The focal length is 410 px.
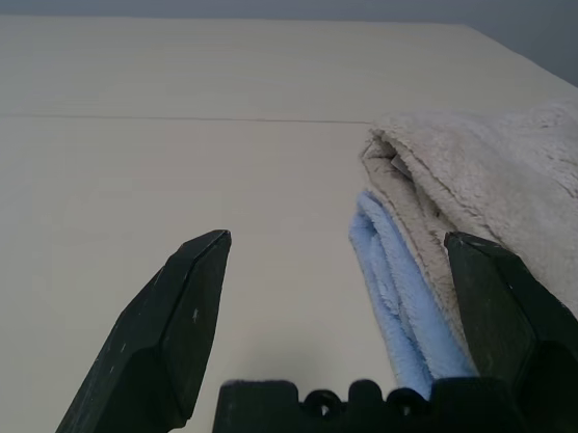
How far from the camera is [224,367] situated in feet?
0.583

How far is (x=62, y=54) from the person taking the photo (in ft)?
2.028

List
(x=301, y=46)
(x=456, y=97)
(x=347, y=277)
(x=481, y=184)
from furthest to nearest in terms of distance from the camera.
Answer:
(x=301, y=46), (x=456, y=97), (x=347, y=277), (x=481, y=184)

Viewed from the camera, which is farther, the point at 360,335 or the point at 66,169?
the point at 66,169

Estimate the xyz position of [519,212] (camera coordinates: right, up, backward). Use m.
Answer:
(0.080, 0.001, -0.142)

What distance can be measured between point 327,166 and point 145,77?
0.323 meters

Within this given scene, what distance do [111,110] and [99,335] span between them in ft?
0.990

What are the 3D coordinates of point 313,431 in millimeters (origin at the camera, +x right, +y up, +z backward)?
(3, -30, -58)

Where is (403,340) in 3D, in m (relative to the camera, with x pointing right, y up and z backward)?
(0.049, -0.053, -0.176)

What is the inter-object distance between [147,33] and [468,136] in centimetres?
73.0

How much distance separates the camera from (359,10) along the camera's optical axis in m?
0.824

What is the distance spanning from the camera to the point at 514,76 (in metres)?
0.553

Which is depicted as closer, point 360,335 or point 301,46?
point 360,335

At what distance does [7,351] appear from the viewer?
0.597 ft

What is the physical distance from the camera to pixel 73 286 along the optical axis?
0.216 m

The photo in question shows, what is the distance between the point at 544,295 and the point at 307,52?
62.3cm

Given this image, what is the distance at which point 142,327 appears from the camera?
0.081 meters

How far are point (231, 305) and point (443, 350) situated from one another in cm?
10.7

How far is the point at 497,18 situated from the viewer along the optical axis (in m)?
0.853

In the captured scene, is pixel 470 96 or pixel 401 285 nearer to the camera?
pixel 401 285

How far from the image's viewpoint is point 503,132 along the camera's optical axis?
0.655ft

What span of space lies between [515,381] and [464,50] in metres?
0.715

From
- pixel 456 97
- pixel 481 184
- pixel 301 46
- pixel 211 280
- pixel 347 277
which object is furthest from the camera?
pixel 301 46
